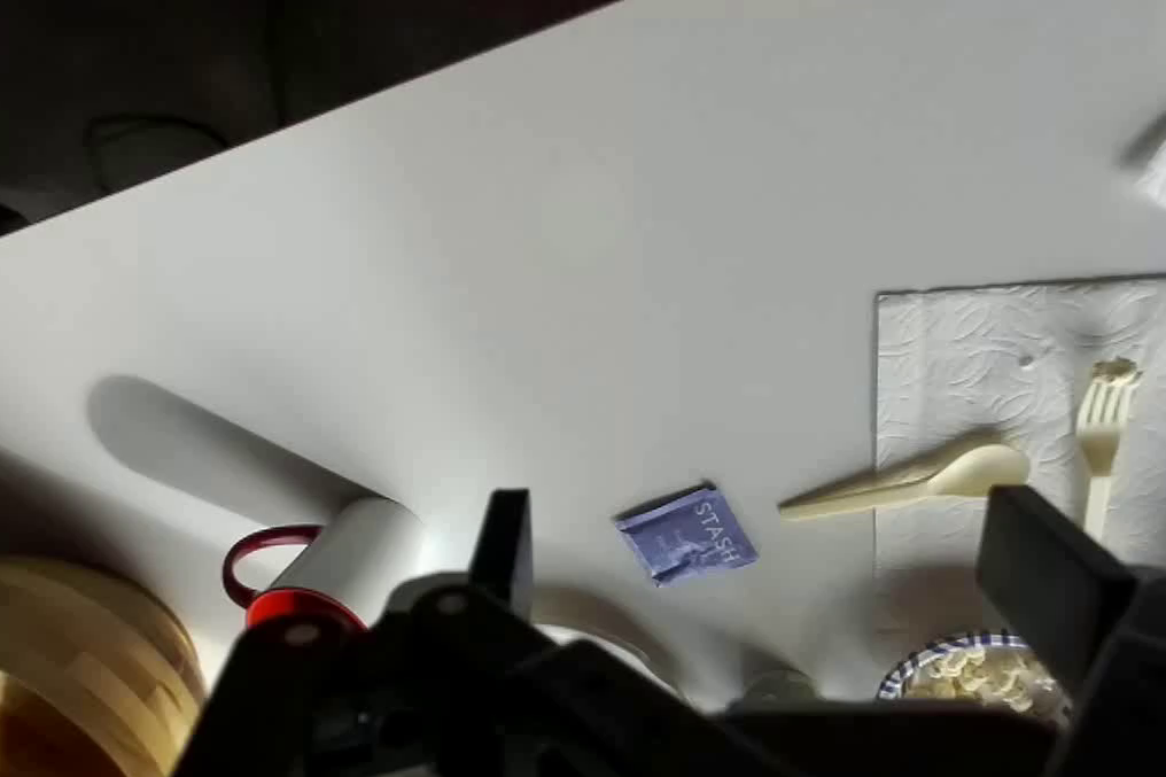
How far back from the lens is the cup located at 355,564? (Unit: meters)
About 0.535 meters.
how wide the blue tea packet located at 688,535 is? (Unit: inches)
About 2.9 inches.
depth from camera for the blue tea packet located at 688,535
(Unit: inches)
About 22.0 inches.
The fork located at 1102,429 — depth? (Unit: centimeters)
About 46.1 centimeters.
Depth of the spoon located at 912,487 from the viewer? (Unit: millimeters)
About 501 millimeters.
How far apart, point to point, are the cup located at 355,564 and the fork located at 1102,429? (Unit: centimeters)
About 44.5 centimeters.
